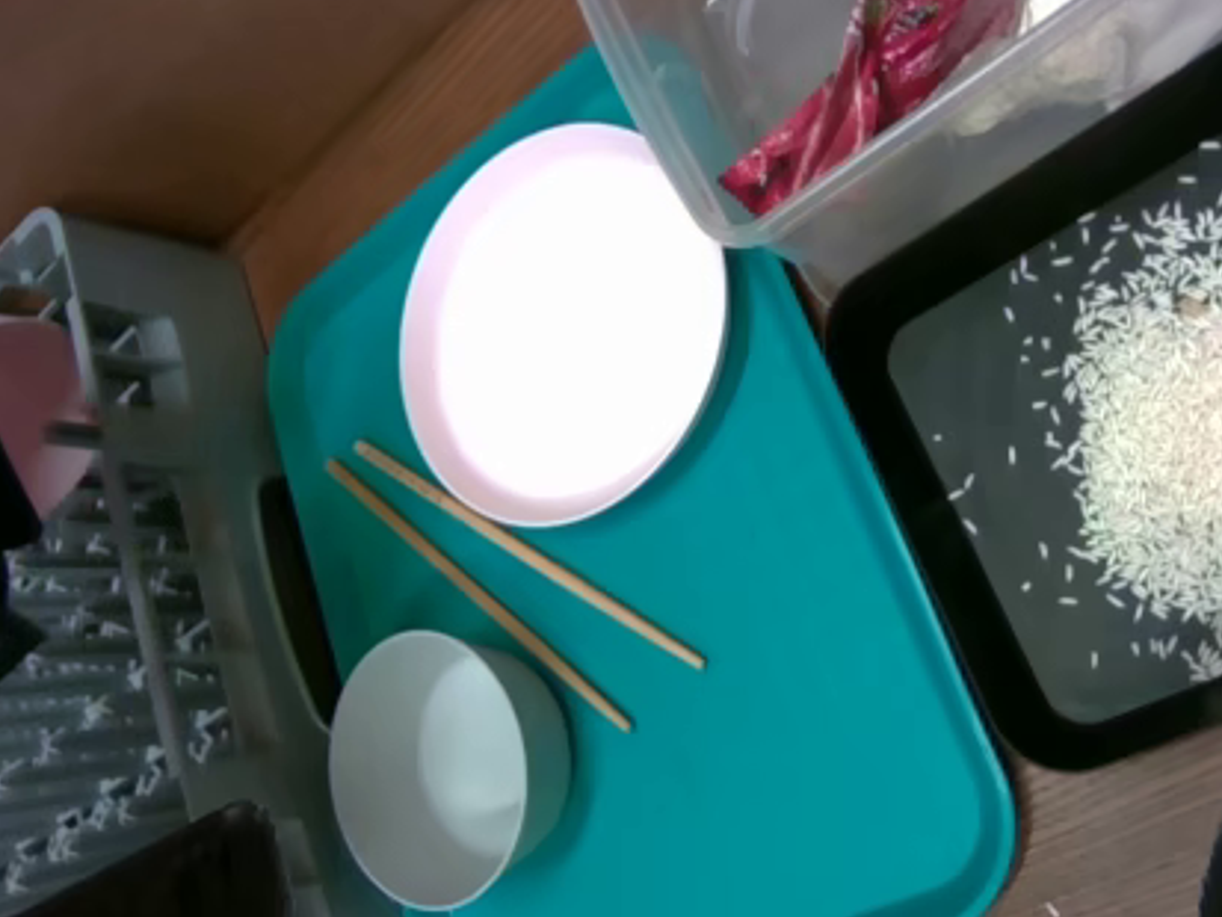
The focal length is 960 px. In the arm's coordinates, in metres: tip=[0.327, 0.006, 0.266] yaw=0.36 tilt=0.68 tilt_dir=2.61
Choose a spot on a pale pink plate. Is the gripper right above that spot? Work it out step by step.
Pale pink plate: at (566, 297)
Where the gripper would land: (1096, 663)
Gap right in the picture ≈ -0.233 m
Gap up in the picture ≈ 0.162 m
Picture right, in the arm's axes = (cos(yaw), sin(yaw)) = (cos(0.36), sin(0.36)) = (0.936, 0.352)
Picture up, in the arm's axes = (-sin(yaw), cos(yaw)) = (-0.352, 0.936)
Move = gap right × picture right + gap up × picture up = -0.233 × (0.936, 0.352) + 0.162 × (-0.352, 0.936) = (-0.275, 0.070) m
Goal = tip + move = (0.327, 0.006) + (-0.275, 0.070) = (0.052, 0.076) m
Distance to move = √((-0.275)² + 0.070²) = 0.284 m
Lined up (within 0.02 m)? 0.284 ≥ 0.02, so no
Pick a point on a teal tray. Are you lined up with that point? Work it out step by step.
Teal tray: at (779, 847)
Where the gripper would land: (1096, 663)
Gap right in the picture ≈ -0.123 m
Gap up in the picture ≈ -0.079 m
Picture right, in the arm's axes = (cos(yaw), sin(yaw)) = (cos(0.36), sin(0.36)) = (0.936, 0.352)
Picture up, in the arm's axes = (-sin(yaw), cos(yaw)) = (-0.352, 0.936)
Move = gap right × picture right + gap up × picture up = -0.123 × (0.936, 0.352) + (-0.079) × (-0.352, 0.936) = (-0.087, -0.117) m
Goal = tip + move = (0.327, 0.006) + (-0.087, -0.117) = (0.240, -0.111) m
Distance to move = √((-0.087)² + (-0.117)²) = 0.146 m
Lined up (within 0.02 m)? 0.146 ≥ 0.02, so no
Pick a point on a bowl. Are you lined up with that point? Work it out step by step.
Bowl: at (448, 749)
Where the gripper would land: (1096, 663)
Gap right in the picture ≈ -0.299 m
Gap up in the picture ≈ -0.053 m
Picture right, in the arm's axes = (cos(yaw), sin(yaw)) = (cos(0.36), sin(0.36)) = (0.936, 0.352)
Picture up, in the arm's axes = (-sin(yaw), cos(yaw)) = (-0.352, 0.936)
Move = gap right × picture right + gap up × picture up = -0.299 × (0.936, 0.352) + (-0.053) × (-0.352, 0.936) = (-0.261, -0.155) m
Goal = tip + move = (0.327, 0.006) + (-0.261, -0.155) = (0.066, -0.149) m
Distance to move = √((-0.261)² + (-0.155)²) = 0.304 m
Lined up (within 0.02 m)? 0.304 ≥ 0.02, so no
